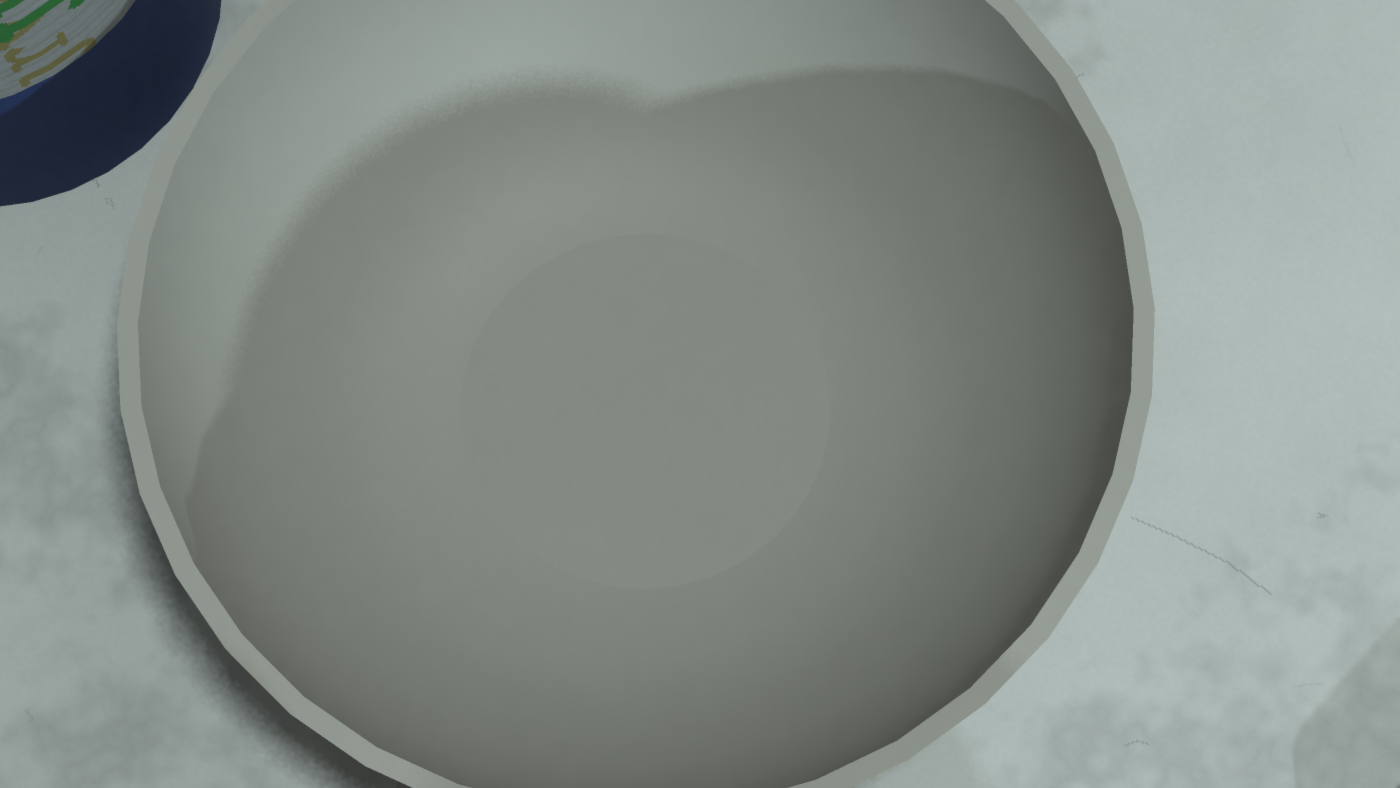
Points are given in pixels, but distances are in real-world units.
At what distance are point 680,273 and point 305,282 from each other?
0.060m

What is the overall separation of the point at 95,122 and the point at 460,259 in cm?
6.1

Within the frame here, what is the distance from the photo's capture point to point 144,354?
416mm

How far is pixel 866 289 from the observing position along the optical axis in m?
0.462

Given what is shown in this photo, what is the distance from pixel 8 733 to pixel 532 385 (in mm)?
97

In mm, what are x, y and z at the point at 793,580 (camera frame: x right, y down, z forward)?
(14, 29, 449)

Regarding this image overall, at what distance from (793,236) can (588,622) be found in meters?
0.071

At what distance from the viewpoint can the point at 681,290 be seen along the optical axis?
46.4 centimetres

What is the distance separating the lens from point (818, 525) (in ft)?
1.481

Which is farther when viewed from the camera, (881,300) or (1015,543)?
(881,300)

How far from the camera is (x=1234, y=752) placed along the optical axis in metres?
0.445

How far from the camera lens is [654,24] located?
0.460m

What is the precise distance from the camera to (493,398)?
0.459m

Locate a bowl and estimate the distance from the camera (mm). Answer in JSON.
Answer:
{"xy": [635, 376], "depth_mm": 459}

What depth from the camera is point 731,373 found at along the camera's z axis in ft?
1.507

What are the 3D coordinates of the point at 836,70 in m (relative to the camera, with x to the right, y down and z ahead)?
(0.021, -0.051, 0.457)
